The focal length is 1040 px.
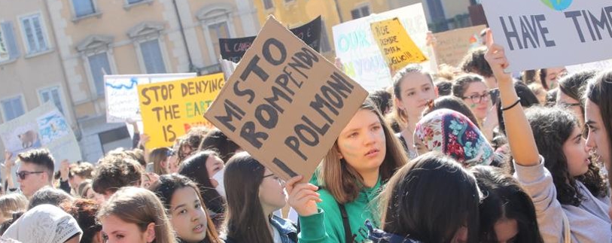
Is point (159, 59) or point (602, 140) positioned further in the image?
point (159, 59)

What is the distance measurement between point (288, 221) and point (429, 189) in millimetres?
2526

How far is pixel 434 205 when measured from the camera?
3.43m

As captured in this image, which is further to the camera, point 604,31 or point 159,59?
point 159,59

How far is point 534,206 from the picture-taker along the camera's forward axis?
12.6 feet

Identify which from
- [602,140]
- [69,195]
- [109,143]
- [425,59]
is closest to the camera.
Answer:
[602,140]

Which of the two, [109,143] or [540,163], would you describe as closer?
[540,163]

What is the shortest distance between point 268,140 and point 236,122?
17 cm

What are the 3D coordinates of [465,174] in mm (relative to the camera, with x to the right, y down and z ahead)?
(540, 178, 3516)

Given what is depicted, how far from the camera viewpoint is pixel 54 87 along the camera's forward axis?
41.0 metres

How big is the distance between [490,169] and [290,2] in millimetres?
48987

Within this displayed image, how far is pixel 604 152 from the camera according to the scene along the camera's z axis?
3814 mm

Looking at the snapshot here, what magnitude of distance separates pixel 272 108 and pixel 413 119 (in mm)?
3091

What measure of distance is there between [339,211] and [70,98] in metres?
37.2

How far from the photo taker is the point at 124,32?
41.4 m

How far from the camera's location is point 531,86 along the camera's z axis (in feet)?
30.4

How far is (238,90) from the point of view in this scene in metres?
4.67

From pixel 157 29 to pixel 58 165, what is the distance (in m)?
25.0

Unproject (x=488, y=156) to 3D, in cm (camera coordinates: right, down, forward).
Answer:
(89, 17, 508)

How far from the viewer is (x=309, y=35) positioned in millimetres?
13059

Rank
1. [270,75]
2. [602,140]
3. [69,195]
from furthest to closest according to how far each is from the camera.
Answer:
[69,195] → [270,75] → [602,140]

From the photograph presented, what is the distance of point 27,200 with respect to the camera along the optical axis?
1024cm

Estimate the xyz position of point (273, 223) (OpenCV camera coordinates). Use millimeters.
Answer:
(-178, 560, 5755)
